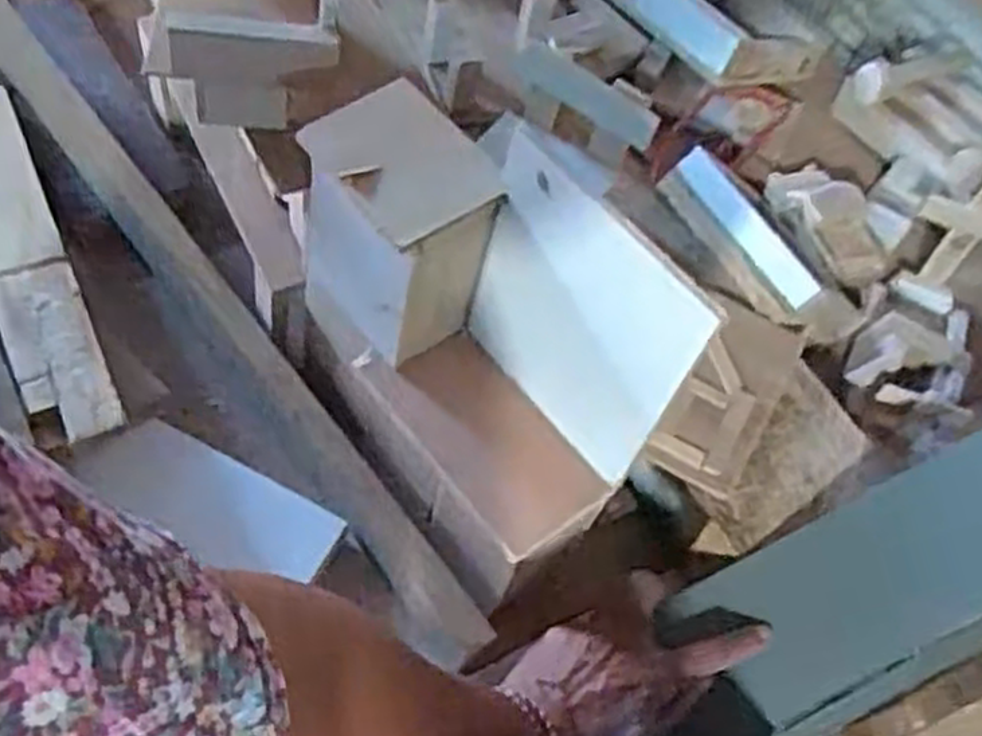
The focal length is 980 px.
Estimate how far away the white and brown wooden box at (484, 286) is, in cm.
47.1
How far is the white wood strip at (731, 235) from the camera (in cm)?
62.7
